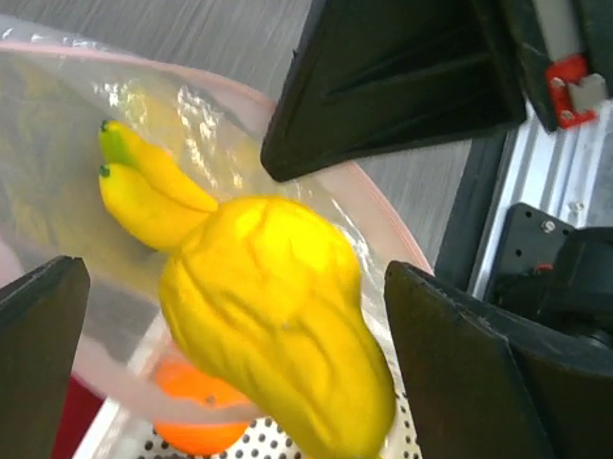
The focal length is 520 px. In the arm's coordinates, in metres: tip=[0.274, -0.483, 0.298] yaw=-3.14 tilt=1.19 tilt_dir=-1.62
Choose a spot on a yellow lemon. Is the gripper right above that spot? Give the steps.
Yellow lemon: at (271, 328)
Spot straight below the gripper: (234, 269)
Error right in the image: about 0.008 m
Error up in the image: about -0.017 m
Image right, in the arm's axes = (cos(yaw), sin(yaw)) = (cos(-3.14), sin(-3.14)) = (-1.000, -0.002)
Image up, in the arm's axes = (-sin(yaw), cos(yaw)) = (0.002, -1.000)
Move = error right * image right + error up * image up = 0.008 * (-1.000, -0.002) + (-0.017) * (0.002, -1.000) = (-0.008, 0.017) m
New position = tip + move = (0.274, -0.483) + (-0.008, 0.017) = (0.266, -0.466) m
Distance to move = sqrt((-0.008)^2 + 0.017^2) = 0.019 m
Lined up (within 0.02 m)? 0.019 < 0.02, so yes
